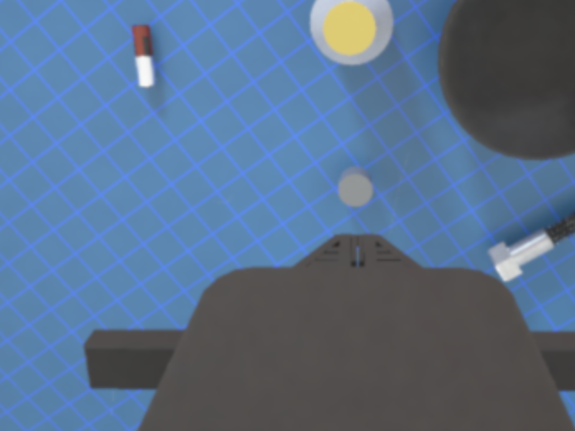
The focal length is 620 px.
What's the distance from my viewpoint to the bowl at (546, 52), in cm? 48.7 cm, roughly.
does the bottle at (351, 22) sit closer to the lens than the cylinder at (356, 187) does Yes.
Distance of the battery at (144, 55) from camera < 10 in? No.
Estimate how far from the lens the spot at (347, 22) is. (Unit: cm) The camera is 34.2 cm from the spot at (347, 22).
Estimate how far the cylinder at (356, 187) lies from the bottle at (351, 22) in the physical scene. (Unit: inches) roughly 8.2 in
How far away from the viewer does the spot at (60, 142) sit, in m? It's about 0.574 m away.
